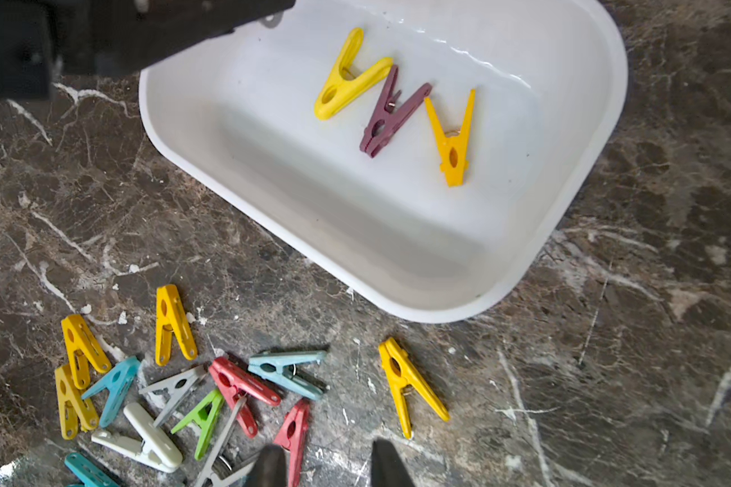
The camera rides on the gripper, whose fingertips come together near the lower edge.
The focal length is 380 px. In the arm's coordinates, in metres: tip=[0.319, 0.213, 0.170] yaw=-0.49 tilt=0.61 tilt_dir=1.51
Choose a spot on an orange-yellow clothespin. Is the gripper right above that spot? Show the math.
Orange-yellow clothespin: pixel (451, 138)
Going straight down, the gripper lands at: (393, 355)
Error right in the image ~ 0.036 m
Error up in the image ~ 0.124 m
Image right, in the arm's axes = (cos(yaw), sin(yaw)) = (cos(-0.49), sin(-0.49)) = (0.882, -0.471)
Image up, in the arm's axes = (-sin(yaw), cos(yaw)) = (0.471, 0.882)
Move = error right * image right + error up * image up = 0.036 * (0.882, -0.471) + 0.124 * (0.471, 0.882) = (0.090, 0.092) m
New position = tip + move = (0.319, 0.213) + (0.090, 0.092) = (0.409, 0.305) m
Distance to move = sqrt(0.090**2 + 0.092**2) = 0.129 m
Lined up (within 0.02 m)? 0.129 >= 0.02, so no
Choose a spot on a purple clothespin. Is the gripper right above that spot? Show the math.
Purple clothespin: pixel (392, 116)
Going straight down, the gripper lands at: (393, 355)
Error right in the image ~ 0.000 m
Error up in the image ~ 0.140 m
Image right, in the arm's axes = (cos(yaw), sin(yaw)) = (cos(-0.49), sin(-0.49)) = (0.882, -0.471)
Image up, in the arm's axes = (-sin(yaw), cos(yaw)) = (0.471, 0.882)
Move = error right * image right + error up * image up = 0.000 * (0.882, -0.471) + 0.140 * (0.471, 0.882) = (0.066, 0.123) m
New position = tip + move = (0.319, 0.213) + (0.066, 0.123) = (0.385, 0.336) m
Distance to move = sqrt(0.066**2 + 0.123**2) = 0.140 m
Lined up (within 0.02 m)? 0.140 >= 0.02, so no
